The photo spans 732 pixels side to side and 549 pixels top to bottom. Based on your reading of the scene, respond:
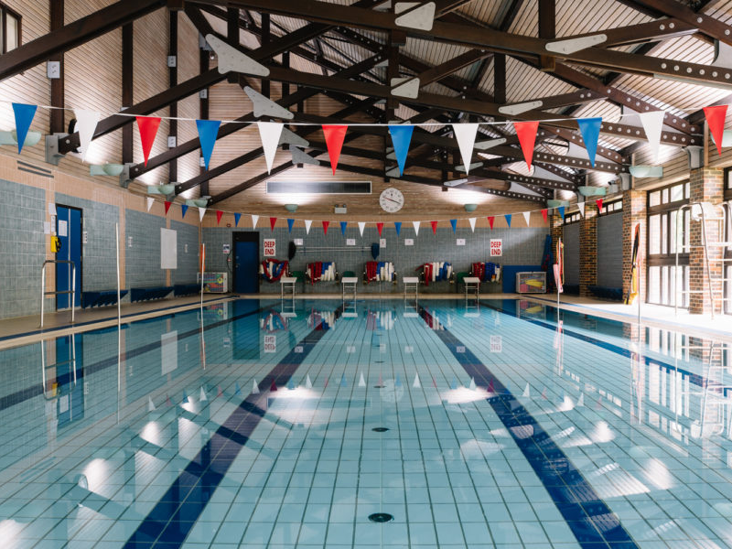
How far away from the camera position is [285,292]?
1449cm

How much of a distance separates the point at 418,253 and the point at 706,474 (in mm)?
12474

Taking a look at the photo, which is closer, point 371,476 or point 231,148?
point 371,476

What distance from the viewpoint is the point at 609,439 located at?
2481mm

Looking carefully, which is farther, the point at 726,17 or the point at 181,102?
the point at 181,102

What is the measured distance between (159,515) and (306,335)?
451 centimetres

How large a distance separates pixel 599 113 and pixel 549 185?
3005mm

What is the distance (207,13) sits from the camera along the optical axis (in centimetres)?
1214

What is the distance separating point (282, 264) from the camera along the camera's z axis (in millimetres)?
14138

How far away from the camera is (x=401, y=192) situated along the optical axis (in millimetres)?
14419

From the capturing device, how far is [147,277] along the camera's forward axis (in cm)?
1109

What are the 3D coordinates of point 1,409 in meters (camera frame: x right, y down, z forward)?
(-2.23, 0.83, 3.10)

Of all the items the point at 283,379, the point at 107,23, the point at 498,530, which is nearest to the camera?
the point at 498,530

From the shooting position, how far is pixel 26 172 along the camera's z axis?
7.49 metres

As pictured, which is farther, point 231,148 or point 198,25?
point 231,148

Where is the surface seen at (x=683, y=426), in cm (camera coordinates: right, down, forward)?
(173, 83, 265)

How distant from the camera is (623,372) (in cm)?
396

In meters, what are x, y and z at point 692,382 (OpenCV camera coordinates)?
(2.44, 0.80, 3.62)

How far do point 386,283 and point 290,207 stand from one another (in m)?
3.55

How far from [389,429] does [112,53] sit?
9689mm

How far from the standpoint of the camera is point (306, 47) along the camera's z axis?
11660mm

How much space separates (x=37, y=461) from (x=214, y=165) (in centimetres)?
1253

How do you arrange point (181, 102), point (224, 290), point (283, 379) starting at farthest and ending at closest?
point (224, 290), point (181, 102), point (283, 379)
